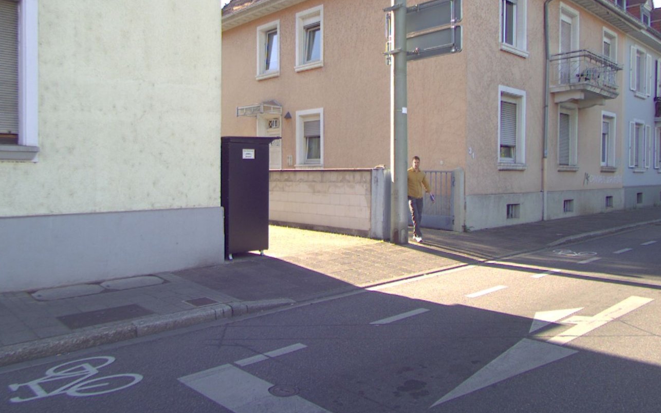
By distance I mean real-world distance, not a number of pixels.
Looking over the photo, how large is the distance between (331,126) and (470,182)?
16.5 ft

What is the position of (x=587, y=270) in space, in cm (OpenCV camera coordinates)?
(410, 98, 886)

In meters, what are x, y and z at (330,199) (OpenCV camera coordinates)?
(-0.02, -0.17, 12.07)

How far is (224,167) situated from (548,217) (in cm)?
1214

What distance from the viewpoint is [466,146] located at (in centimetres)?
1349

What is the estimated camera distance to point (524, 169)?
51.7ft

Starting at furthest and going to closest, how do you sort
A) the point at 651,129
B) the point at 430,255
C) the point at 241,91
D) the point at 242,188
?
the point at 651,129 → the point at 241,91 → the point at 430,255 → the point at 242,188

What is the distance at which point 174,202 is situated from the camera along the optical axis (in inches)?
290

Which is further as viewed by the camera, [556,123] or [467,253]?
[556,123]

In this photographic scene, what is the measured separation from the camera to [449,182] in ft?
45.4

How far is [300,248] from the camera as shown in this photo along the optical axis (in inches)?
368

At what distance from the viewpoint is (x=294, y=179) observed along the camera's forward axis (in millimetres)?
12862

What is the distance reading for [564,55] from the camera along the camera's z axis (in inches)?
697

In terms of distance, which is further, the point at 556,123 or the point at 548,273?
the point at 556,123

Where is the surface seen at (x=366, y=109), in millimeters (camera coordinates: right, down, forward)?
(1074, -2832, 15554)

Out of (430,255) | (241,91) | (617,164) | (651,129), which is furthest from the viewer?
(651,129)

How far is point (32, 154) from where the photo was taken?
579cm

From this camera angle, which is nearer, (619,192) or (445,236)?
(445,236)

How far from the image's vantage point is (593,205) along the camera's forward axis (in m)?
20.0

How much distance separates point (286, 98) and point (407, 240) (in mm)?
8968

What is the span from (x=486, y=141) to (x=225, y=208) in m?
8.54

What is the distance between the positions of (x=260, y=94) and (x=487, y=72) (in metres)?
8.40

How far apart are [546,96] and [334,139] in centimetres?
670
